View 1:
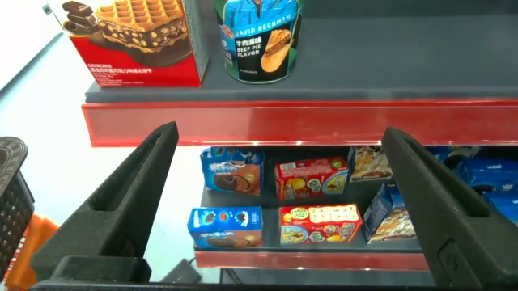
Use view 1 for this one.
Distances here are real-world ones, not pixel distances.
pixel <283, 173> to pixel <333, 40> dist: 12.1 in.
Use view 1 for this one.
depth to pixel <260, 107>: 8.5 in.
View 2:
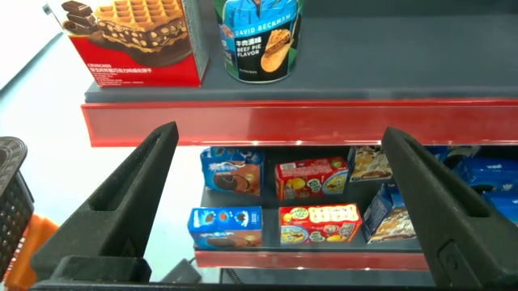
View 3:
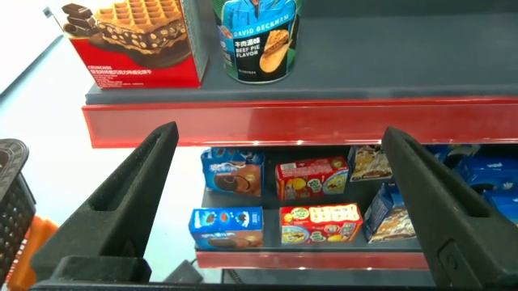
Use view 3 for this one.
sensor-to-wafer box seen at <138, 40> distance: 7.7 in.
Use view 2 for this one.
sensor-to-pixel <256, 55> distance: 8.1 in.
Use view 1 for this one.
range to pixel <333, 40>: 10.6 in.
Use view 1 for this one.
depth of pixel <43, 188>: 50.8 in.
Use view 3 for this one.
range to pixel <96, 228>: 2.9 in.
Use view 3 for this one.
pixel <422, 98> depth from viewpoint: 8.5 in.
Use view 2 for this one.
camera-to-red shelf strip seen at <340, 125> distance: 8.8 in.
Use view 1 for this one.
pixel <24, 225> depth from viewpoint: 11.2 in.
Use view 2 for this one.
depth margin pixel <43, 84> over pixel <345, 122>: 59.0 in.
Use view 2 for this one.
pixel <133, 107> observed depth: 8.6 in.
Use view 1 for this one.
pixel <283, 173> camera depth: 20.8 in.
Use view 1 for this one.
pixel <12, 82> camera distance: 68.5 in.
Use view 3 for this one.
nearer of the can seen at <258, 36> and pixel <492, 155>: The can seen at <258, 36>.
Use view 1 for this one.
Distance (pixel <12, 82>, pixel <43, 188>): 38.3 in.
